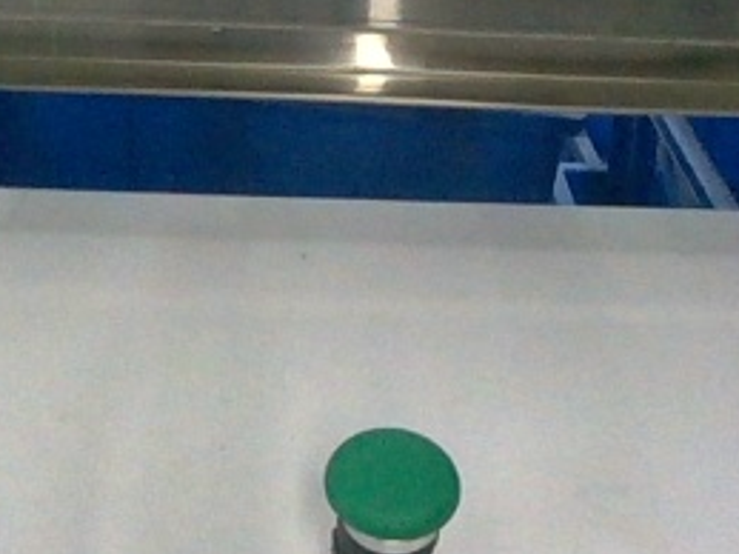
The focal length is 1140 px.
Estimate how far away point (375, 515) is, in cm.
30.7
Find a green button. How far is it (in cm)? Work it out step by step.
Position in the image: (392, 478)
Endpoints: (326, 484), (457, 484)
Span in the image = 457 - 326 = 131 px
Physical span ≈ 3.6 cm
Distance from the camera = focal length * physical span / span in the image = 1140 * 3.6 / 131 = 31.3 cm
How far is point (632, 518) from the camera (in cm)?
40.1
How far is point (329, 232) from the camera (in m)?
0.541
